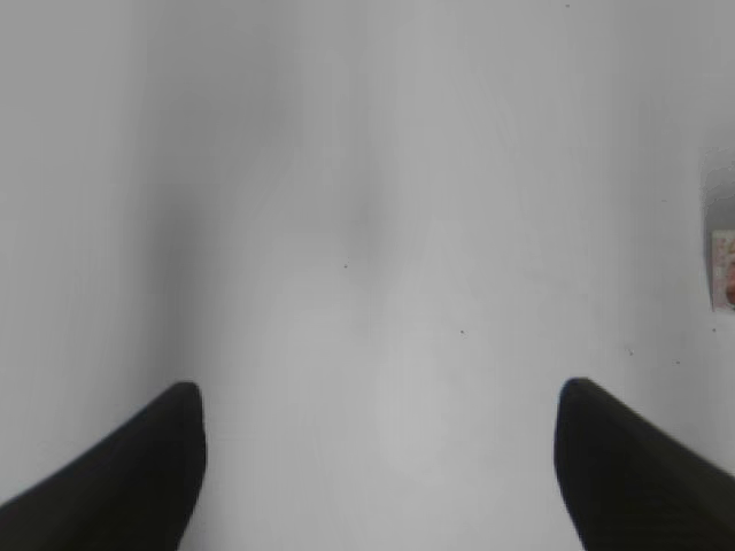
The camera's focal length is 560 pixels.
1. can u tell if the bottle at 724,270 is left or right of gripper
right
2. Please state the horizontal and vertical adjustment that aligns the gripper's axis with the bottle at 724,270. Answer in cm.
right 21.2 centimeters, down 5.6 centimeters
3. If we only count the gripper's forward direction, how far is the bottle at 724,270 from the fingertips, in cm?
roughly 22.2 centimeters
